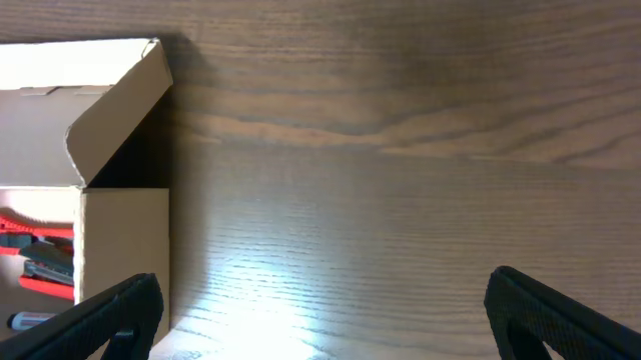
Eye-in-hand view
remaining end effector advance to the box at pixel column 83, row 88? No need to be exact.
Answer: 9 inches
Which direction along the image's vertical axis must the gripper shift to point at the box?
Answer: up
How far does the box sit to either side of the jaws? No need to be exact.
Answer: 9 inches left
